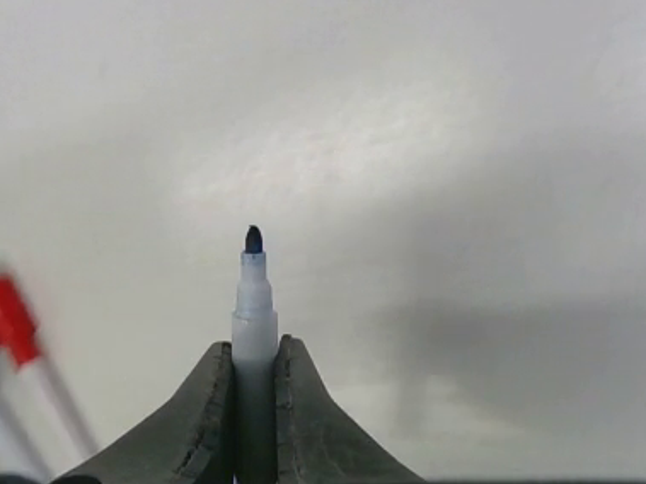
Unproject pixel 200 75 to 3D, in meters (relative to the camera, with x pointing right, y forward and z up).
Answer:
(-0.036, 0.199, 0.049)

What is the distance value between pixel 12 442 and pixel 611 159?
8.79 inches

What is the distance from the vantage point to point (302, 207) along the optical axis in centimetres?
19.1

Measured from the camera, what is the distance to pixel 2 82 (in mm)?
229

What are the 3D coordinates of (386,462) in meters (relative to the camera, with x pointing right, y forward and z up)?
(0.008, 0.082, -0.027)

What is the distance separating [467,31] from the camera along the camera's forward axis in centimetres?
16.8

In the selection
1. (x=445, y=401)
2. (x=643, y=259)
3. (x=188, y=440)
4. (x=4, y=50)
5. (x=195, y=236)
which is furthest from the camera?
(x=4, y=50)

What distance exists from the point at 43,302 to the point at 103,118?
0.07 meters

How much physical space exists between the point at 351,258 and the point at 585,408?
0.07 metres

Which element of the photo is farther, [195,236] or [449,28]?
[195,236]

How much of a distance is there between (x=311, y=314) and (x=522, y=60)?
0.09 metres

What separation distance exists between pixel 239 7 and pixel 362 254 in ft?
0.26

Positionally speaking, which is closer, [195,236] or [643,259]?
[643,259]

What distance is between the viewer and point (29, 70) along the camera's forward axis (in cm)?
22.4

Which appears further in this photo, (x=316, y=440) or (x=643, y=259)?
(x=643, y=259)

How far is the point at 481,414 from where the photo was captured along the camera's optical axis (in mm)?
179

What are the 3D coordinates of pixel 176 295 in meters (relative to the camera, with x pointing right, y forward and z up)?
(-0.047, 0.211, -0.017)

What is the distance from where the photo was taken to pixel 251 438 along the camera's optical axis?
104 mm

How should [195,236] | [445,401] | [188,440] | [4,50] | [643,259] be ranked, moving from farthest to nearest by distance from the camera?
1. [4,50]
2. [195,236]
3. [445,401]
4. [643,259]
5. [188,440]

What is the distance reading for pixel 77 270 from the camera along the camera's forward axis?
0.742 feet

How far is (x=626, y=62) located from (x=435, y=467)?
11.3 cm

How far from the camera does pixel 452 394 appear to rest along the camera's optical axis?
0.18 m

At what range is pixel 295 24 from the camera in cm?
18.5
